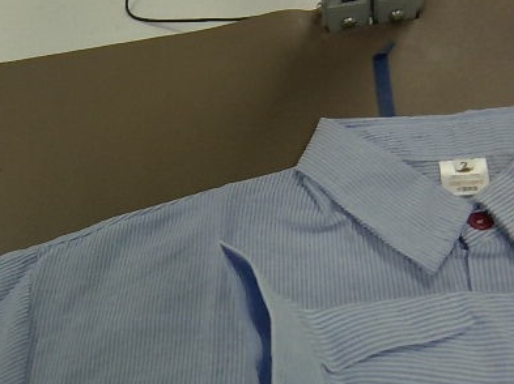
How wide is the white collar label at (464, 171) from the gripper's point of view? 1.0 inches
